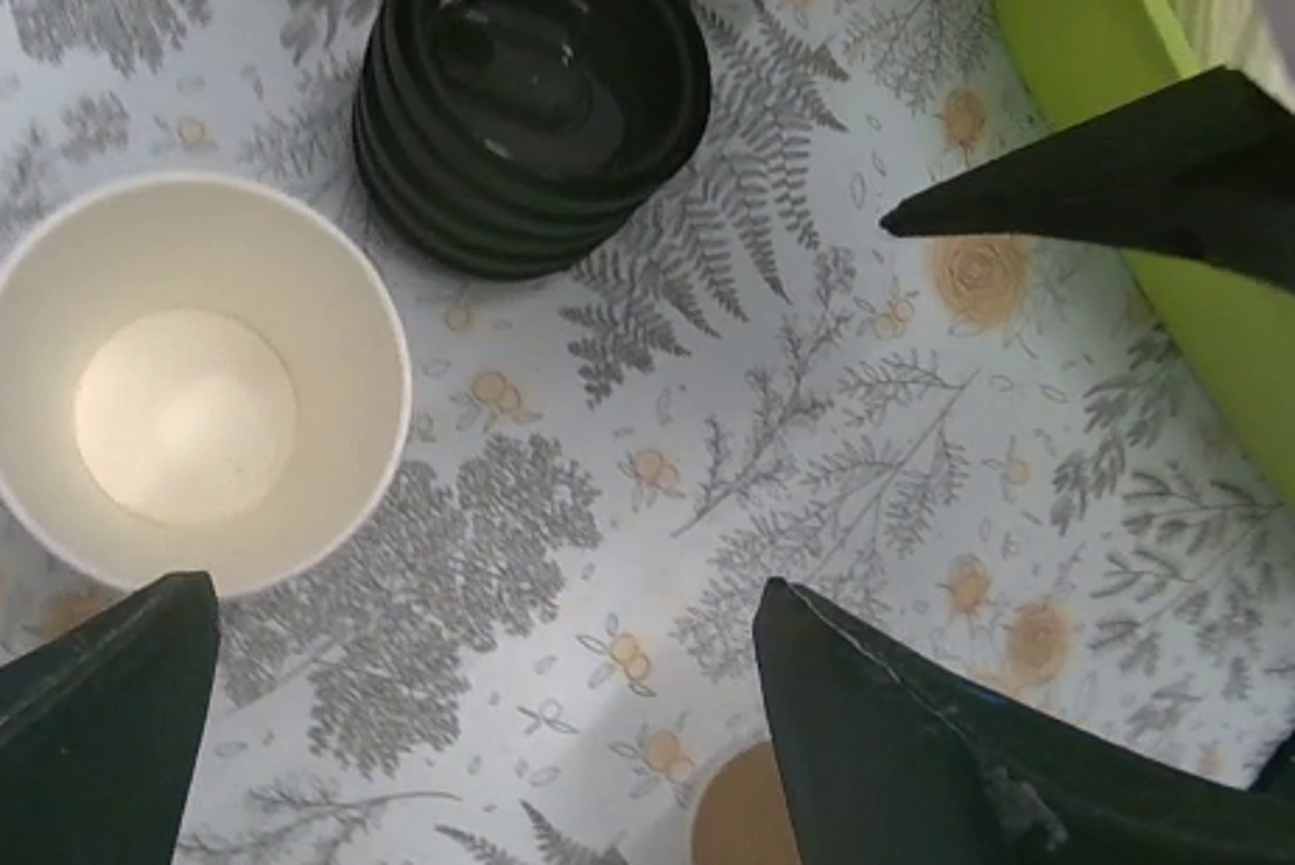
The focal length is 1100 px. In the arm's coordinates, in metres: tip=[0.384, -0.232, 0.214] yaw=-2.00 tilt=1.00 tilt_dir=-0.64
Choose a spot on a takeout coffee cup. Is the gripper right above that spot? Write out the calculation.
Takeout coffee cup: pixel (191, 365)
Going straight down, the gripper lands at: (298, 582)
Error right in the image ~ -0.034 m
Error up in the image ~ 0.060 m
Image right, in the arm's axes = (cos(yaw), sin(yaw)) = (cos(-2.00), sin(-2.00)) = (-0.416, -0.909)
Image up, in the arm's axes = (-sin(yaw), cos(yaw)) = (0.909, -0.416)
Move = error right * image right + error up * image up = -0.034 * (-0.416, -0.909) + 0.060 * (0.909, -0.416) = (0.069, 0.006) m
New position = tip + move = (0.384, -0.232) + (0.069, 0.006) = (0.453, -0.226) m
Distance to move = sqrt(0.069**2 + 0.006**2) = 0.069 m
Lined up (within 0.02 m)? 0.069 >= 0.02, so no
